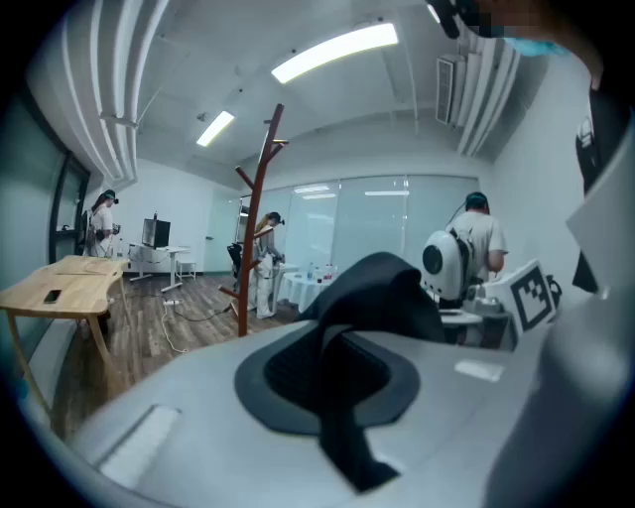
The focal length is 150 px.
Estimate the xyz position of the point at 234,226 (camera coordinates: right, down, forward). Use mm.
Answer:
(-2630, -731, 4290)

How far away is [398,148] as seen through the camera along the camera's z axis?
2202 mm

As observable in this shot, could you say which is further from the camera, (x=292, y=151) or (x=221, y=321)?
(x=292, y=151)

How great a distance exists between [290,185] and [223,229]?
96.60 inches

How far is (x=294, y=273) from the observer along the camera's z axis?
218.5 centimetres

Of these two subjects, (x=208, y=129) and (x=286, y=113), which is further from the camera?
(x=286, y=113)

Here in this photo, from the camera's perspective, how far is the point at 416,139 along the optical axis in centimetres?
203.4

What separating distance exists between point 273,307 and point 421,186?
10.228 ft

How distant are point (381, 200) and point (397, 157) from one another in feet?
2.891

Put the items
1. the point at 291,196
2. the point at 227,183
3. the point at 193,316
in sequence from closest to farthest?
the point at 193,316 < the point at 291,196 < the point at 227,183

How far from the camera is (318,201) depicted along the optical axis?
2937mm

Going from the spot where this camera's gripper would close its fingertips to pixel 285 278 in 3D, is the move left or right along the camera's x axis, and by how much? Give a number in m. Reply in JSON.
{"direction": "left", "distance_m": 0.463}

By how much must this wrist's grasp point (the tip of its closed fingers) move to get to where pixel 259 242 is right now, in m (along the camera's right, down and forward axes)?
(-0.901, -0.167, 2.046)

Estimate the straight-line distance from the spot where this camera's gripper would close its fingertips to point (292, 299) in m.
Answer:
1.830

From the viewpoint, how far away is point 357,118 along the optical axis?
2435 millimetres

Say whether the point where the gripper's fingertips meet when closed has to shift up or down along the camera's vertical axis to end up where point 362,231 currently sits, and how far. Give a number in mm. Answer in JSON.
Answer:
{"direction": "up", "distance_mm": 366}

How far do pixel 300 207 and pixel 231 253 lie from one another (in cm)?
179.8

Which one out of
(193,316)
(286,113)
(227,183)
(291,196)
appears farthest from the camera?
(227,183)

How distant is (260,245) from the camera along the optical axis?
7.076 feet

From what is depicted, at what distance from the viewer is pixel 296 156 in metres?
3.264

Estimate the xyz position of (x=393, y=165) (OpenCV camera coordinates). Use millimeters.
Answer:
(1296, -1484, 2257)

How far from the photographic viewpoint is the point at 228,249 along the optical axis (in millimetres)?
3022

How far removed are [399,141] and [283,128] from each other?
7.818 feet

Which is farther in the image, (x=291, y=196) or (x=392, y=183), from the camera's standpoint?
(x=291, y=196)

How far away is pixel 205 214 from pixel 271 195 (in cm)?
196.6

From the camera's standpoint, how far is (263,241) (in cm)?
215.0

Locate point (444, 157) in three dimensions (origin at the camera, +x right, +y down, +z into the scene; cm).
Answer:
(209.5, -154.9, 181.5)
